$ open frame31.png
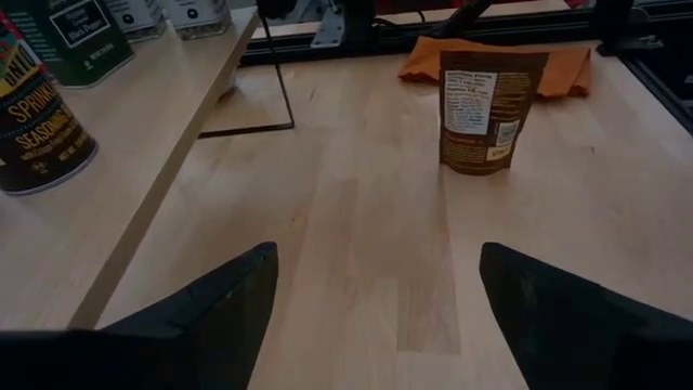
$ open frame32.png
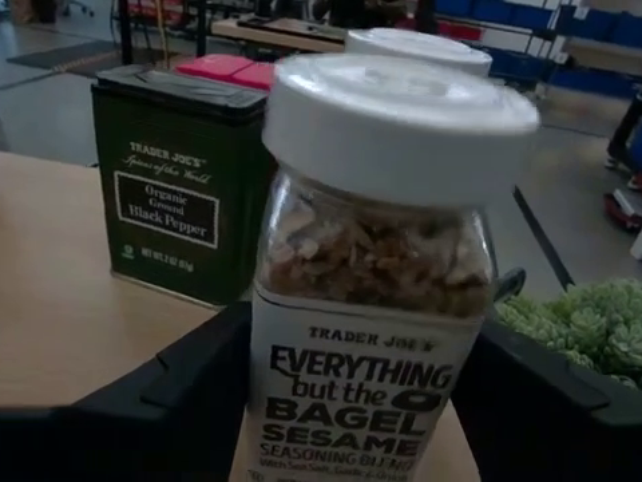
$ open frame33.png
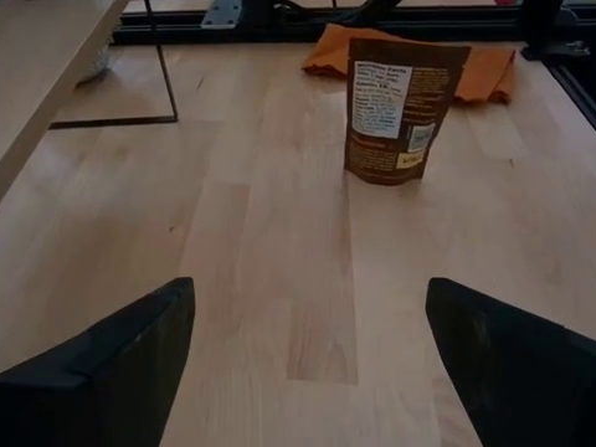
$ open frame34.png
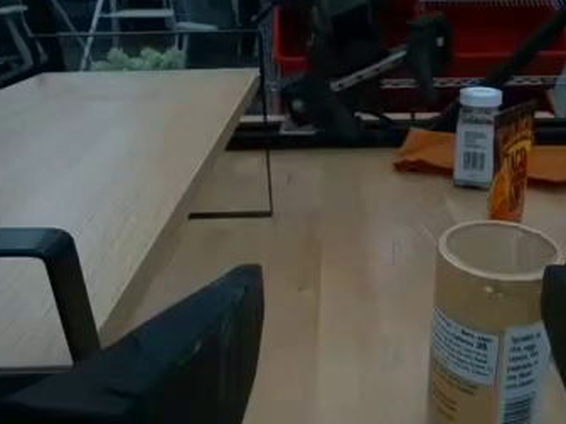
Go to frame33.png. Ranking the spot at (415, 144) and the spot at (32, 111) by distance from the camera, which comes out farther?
The spot at (415, 144).

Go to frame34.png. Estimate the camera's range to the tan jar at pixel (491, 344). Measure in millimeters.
235 millimetres.

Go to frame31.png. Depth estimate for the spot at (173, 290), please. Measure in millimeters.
302 millimetres.

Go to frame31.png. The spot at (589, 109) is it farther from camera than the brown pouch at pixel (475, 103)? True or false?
True.

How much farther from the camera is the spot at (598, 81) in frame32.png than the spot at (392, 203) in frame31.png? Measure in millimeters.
4000 millimetres.

